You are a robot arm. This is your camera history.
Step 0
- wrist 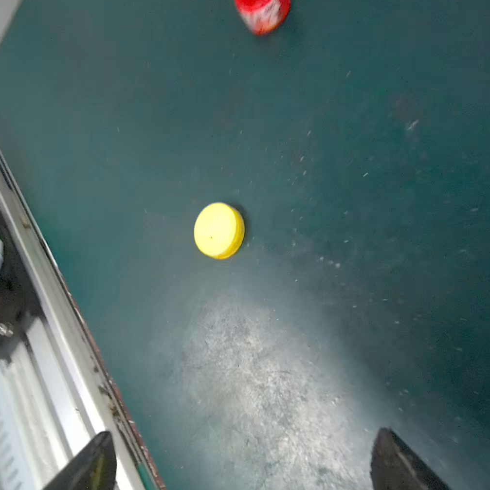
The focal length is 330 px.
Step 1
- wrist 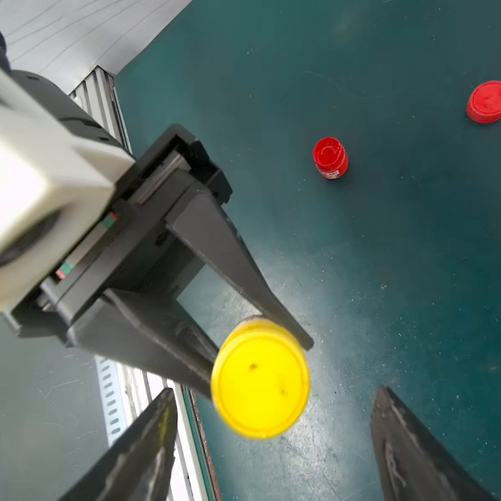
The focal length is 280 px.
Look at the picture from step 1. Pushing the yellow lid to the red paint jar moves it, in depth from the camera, farther
